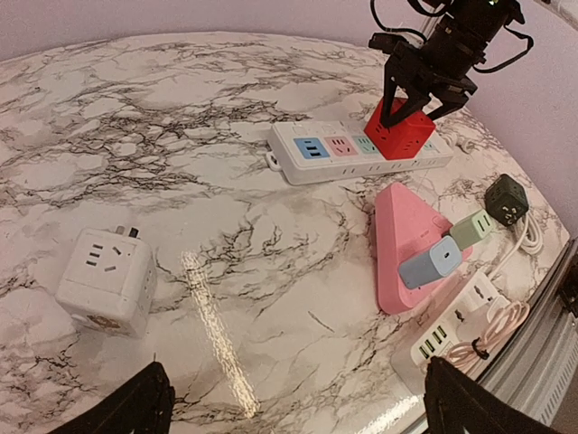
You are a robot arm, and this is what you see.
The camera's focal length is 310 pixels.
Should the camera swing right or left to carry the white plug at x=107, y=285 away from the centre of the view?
Right

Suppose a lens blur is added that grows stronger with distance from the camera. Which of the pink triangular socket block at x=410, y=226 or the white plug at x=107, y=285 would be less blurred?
The white plug

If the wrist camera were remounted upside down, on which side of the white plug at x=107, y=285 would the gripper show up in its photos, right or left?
Left

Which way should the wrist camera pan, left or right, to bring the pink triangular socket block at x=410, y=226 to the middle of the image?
Right

